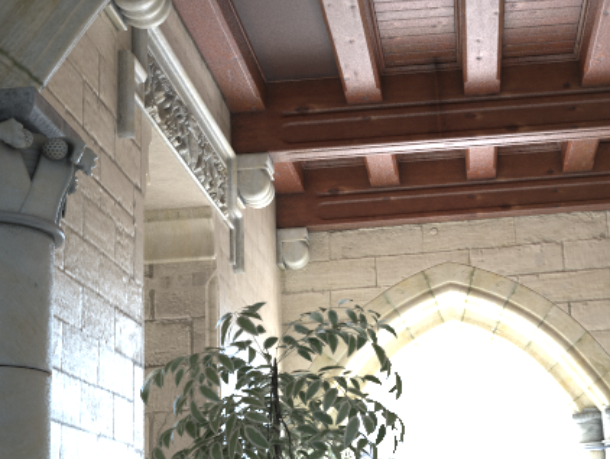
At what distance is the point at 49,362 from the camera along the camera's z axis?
85.8 inches

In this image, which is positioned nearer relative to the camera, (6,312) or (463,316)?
(6,312)

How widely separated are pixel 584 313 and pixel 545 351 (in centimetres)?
34

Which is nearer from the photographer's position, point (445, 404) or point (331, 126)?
point (331, 126)

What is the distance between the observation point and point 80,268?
3754 mm

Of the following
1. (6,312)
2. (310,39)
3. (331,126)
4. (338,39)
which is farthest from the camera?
(331,126)

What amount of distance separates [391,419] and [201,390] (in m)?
0.47

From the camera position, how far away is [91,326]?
383cm

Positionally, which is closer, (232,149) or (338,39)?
(338,39)

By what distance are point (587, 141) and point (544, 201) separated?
0.67m

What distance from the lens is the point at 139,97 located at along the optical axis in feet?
14.8

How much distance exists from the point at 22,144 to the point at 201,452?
1546 mm

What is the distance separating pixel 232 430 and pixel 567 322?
4836mm

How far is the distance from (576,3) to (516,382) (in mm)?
4282

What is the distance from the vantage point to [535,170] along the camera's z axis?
7.70 meters

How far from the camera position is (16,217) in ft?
7.01

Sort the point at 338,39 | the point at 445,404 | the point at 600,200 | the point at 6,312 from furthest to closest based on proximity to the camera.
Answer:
1. the point at 445,404
2. the point at 600,200
3. the point at 338,39
4. the point at 6,312

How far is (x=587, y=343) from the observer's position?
7543 mm

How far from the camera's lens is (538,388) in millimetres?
9359

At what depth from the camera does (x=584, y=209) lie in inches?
302

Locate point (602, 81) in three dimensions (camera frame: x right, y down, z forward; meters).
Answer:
(1.46, -0.73, 6.18)

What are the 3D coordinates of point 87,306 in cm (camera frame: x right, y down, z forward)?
(-62, 22, 380)

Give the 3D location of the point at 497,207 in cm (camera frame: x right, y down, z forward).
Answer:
(117, -13, 767)
